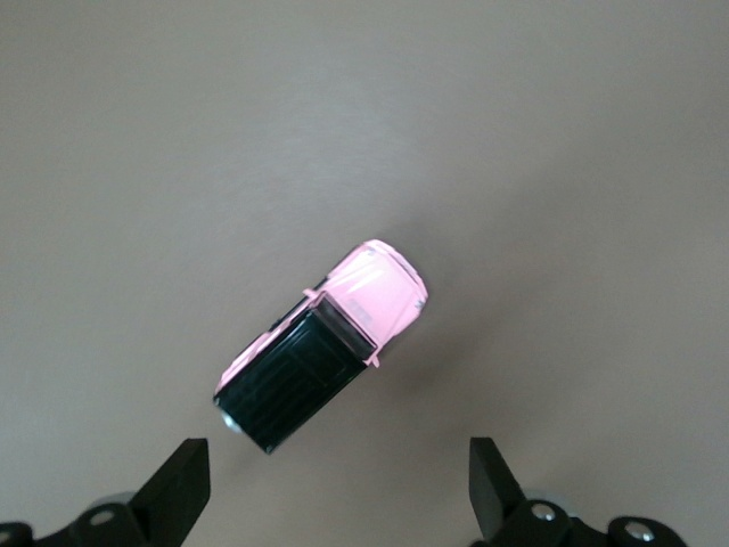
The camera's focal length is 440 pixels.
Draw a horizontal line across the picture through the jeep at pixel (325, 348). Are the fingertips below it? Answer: Yes.
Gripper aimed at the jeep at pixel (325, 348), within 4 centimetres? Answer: Yes.
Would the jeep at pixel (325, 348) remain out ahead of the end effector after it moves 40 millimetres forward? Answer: Yes.
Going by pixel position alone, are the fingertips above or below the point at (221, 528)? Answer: Above.
